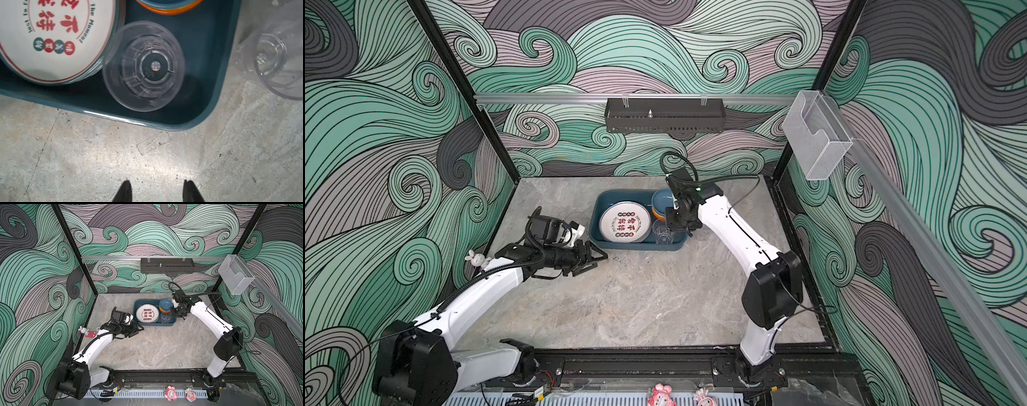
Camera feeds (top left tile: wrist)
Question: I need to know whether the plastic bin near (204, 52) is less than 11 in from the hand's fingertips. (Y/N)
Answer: Y

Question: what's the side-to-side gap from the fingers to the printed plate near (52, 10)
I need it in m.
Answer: left: 0.15

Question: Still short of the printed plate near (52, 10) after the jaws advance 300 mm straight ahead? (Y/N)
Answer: N

